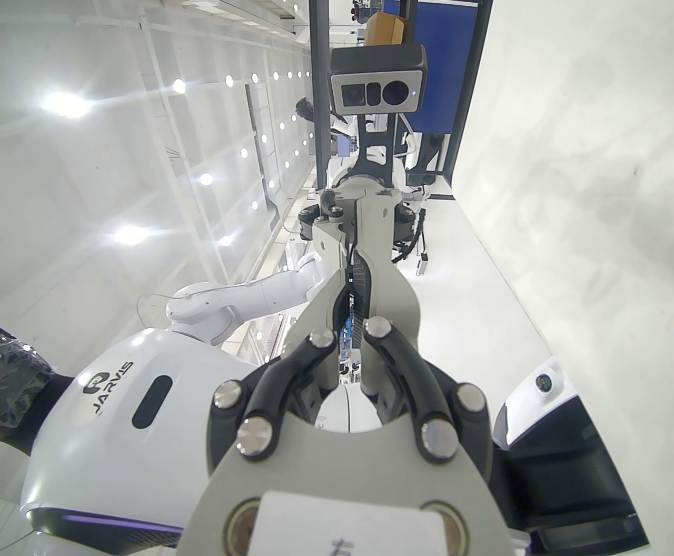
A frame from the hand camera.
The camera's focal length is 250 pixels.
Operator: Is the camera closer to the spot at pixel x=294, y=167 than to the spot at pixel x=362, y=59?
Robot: No
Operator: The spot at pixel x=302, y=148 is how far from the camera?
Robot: 6.94 metres
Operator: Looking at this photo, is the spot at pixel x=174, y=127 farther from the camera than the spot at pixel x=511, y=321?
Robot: Yes
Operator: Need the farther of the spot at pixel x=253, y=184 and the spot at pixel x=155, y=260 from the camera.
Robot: The spot at pixel x=253, y=184
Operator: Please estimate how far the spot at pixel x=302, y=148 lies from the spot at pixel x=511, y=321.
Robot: 7.00 metres
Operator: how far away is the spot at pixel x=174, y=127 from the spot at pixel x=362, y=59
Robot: 4.61 metres
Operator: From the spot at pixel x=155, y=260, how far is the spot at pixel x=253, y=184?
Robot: 2.77 metres
